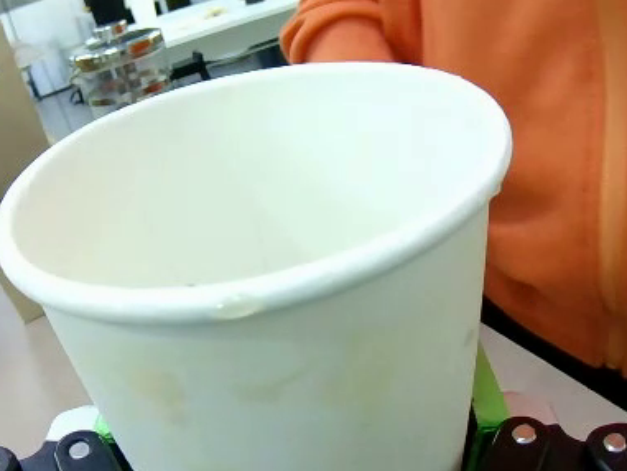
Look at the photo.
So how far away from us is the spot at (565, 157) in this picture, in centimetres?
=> Approx. 26.9 cm
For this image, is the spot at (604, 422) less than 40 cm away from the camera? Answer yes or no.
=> Yes
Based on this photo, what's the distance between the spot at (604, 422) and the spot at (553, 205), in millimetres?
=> Approx. 111 mm
